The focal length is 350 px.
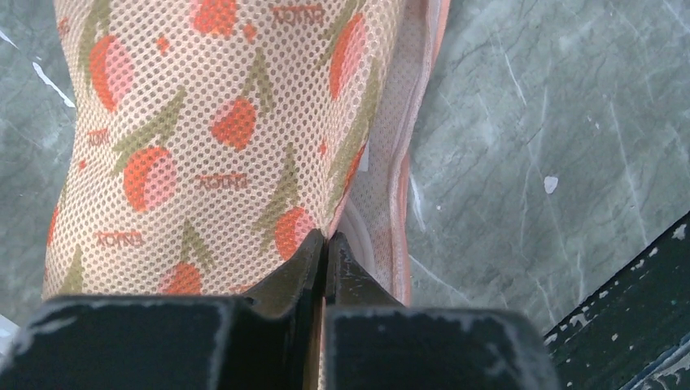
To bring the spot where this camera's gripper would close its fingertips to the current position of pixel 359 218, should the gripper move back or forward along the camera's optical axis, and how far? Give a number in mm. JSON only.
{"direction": "forward", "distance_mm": 25}

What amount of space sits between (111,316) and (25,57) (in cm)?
23.1

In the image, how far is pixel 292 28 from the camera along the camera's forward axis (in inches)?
5.52

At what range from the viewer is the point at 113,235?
0.153 metres

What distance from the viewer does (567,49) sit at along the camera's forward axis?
0.200m

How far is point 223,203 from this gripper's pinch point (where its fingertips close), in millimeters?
49

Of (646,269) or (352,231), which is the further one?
(646,269)

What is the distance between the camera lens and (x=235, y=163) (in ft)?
0.493

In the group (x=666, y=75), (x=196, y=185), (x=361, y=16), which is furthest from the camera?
(x=666, y=75)

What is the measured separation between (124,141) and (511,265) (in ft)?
0.706

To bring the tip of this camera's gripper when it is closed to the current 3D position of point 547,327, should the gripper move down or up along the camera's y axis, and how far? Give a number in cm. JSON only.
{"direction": "down", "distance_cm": 6.5}

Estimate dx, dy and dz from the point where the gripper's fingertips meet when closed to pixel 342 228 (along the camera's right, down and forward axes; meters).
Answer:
(0.005, -0.003, 0.015)

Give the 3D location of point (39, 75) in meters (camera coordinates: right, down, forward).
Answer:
(-0.165, -0.066, 0.188)

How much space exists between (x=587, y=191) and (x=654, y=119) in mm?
58

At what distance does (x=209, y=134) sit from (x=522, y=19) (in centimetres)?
18.1

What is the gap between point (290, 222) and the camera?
15.8cm

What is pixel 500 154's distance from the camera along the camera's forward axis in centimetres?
20.5

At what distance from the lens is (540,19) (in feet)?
0.647

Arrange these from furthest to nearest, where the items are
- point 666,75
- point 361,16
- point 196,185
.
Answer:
point 666,75 > point 196,185 > point 361,16

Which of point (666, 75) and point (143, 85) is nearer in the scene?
point (143, 85)

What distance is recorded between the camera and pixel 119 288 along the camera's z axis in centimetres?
15.7

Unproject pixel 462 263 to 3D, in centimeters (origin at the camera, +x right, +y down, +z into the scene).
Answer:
(7.1, 4.0, 21.1)

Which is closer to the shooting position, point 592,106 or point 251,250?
point 251,250

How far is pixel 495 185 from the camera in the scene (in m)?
0.207

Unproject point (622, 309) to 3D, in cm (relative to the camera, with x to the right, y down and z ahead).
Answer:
(17.5, 7.1, 21.8)

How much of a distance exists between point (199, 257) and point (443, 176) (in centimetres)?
13.7

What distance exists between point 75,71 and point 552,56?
24.4 cm
